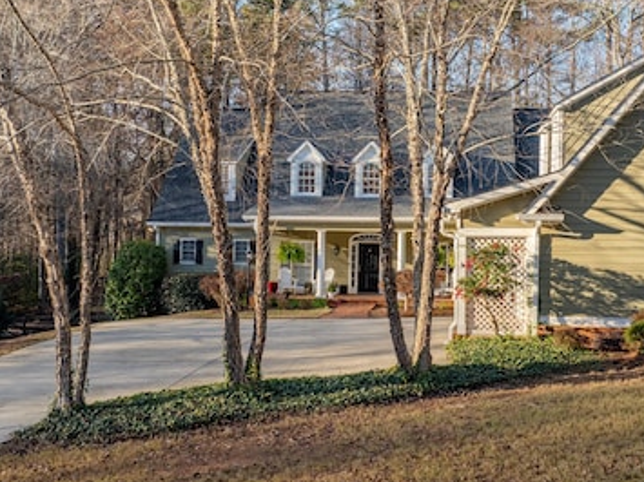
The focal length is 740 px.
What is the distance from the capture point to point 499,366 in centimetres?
1124

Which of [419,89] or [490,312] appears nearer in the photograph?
[419,89]

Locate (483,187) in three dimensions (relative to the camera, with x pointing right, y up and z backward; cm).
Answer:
(494, 164, -2222)

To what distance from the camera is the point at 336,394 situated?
9.84 meters

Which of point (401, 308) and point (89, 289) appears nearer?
point (89, 289)

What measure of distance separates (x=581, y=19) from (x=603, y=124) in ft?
22.0

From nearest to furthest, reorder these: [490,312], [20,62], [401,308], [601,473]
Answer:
[601,473] → [20,62] → [490,312] → [401,308]

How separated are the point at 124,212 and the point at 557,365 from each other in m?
25.2

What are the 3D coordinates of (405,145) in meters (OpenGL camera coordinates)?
(2.43, 2.77, -21.30)

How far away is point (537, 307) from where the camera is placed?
45.9 feet

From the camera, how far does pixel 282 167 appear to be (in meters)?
24.9

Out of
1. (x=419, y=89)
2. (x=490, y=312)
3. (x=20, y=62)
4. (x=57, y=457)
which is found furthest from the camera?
(x=490, y=312)

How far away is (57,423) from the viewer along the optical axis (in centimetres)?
901

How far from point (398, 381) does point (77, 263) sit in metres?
22.7

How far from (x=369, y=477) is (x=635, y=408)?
375cm

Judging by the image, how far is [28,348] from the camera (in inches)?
629

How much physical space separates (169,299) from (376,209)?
6856 mm

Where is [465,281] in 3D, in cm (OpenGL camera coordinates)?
(279, -79, -1416)

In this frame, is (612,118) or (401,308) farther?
(401,308)

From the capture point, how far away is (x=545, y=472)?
6.40 m

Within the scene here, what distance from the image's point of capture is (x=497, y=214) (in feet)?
50.2

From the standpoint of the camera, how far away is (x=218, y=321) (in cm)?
1955

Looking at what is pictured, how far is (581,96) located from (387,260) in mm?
7884
